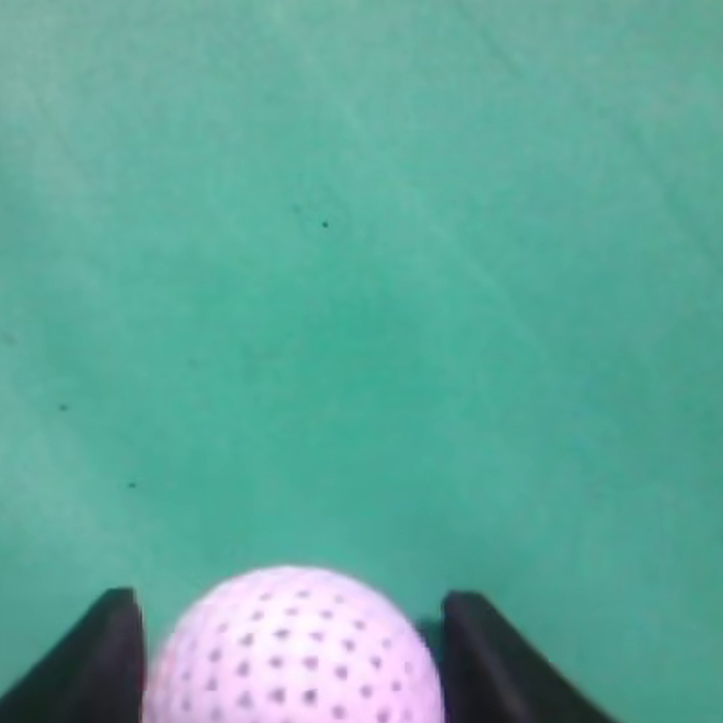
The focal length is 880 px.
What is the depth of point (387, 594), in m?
0.143
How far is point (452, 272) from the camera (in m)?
0.137
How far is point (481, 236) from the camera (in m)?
0.136
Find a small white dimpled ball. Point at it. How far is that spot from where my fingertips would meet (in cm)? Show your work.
Where the fingertips would meet: at (285, 584), depth ≈ 12.1 cm
Small white dimpled ball: at (295, 714), depth ≈ 10.5 cm
Ahead = object depth - fingertip depth = 10.5 - 12.1 = -1.6 cm
Right of the fingertips ≈ 0.1 cm
Down from the fingertips ≈ 1.2 cm
Distance = √(ahead² + right² + down²) = √((-1.6)² + 0.1² + 1.2²) = 2.0 cm
